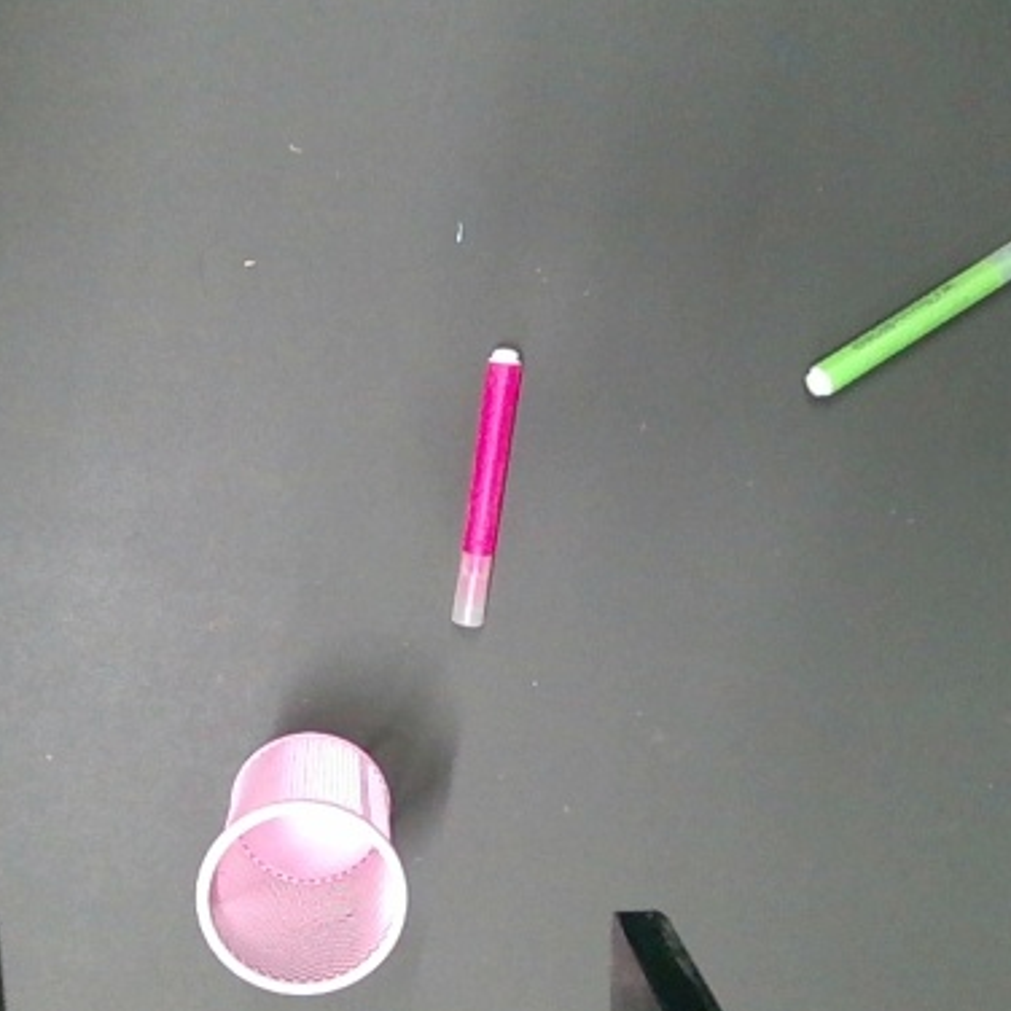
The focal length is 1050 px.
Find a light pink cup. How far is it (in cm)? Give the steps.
Location: (299, 888)
Endpoints: (264, 989), (359, 752)
Size in pixels = √((359 − 264)² + (989 − 752)²) = 255 px
Actual size ≈ 11.8 cm
Distance = focal length × actual size / size in pixels = 1050 × 11.8 / 255 = 48.6 cm
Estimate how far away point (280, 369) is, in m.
0.496
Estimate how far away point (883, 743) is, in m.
0.543
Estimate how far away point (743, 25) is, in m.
0.470
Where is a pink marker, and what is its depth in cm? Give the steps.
Location: (504, 377)
Endpoints: (468, 624), (507, 347)
Size in pixels = √((507 − 468)² + (624 − 347)²) = 280 px
Actual size ≈ 13.4 cm
Distance = focal length × actual size / size in pixels = 1050 × 13.4 / 280 = 50.2 cm
